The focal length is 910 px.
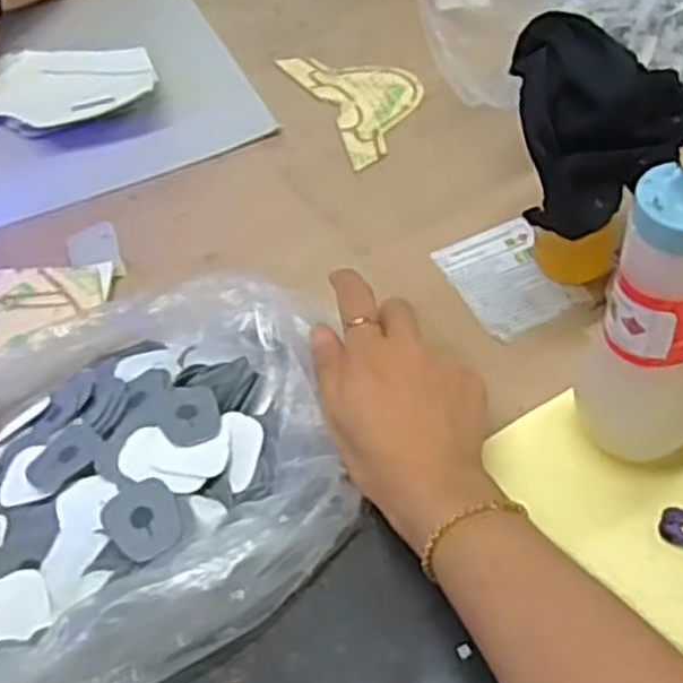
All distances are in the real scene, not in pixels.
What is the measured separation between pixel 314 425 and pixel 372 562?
0.073 metres

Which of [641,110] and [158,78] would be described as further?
[158,78]

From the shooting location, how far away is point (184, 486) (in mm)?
470

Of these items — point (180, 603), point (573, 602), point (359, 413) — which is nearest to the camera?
point (573, 602)

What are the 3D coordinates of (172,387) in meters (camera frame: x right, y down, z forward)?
(-0.090, 0.024, 0.507)

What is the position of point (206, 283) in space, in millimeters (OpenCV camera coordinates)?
(-77, -34, 537)

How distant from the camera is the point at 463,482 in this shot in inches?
17.07

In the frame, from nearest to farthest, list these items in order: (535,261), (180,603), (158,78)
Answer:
(180,603), (535,261), (158,78)

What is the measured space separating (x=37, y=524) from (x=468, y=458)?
0.715 feet

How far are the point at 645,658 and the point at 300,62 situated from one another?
23.80 inches

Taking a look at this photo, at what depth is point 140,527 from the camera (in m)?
0.459

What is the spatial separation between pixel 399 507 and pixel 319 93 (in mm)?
425

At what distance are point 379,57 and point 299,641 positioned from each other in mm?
530

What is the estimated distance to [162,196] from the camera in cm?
69.0

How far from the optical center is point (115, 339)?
533 mm

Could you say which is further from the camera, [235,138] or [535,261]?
[235,138]

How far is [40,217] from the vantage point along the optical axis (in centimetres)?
68.4

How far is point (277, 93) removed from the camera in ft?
2.454

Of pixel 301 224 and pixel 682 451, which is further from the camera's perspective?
pixel 301 224

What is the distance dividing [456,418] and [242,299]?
0.142m

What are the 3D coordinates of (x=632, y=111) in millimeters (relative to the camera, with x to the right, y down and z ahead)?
(154, -122, 463)

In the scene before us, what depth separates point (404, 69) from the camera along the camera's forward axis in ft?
2.497

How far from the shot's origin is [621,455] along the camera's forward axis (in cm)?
49.2
